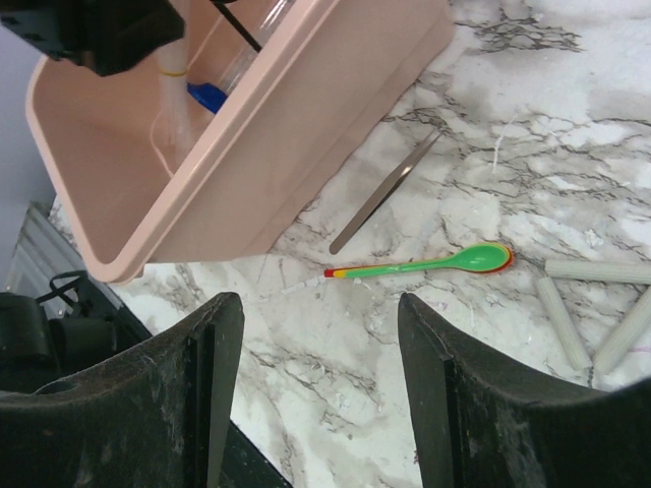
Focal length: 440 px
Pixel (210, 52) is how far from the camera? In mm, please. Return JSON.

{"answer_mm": 404}

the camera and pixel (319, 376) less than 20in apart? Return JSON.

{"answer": true}

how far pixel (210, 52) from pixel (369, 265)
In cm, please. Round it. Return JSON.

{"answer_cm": 25}

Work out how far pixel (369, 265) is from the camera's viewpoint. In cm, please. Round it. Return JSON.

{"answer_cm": 33}

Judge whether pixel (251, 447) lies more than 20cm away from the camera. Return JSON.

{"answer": true}

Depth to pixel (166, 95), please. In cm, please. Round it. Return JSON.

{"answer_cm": 42}

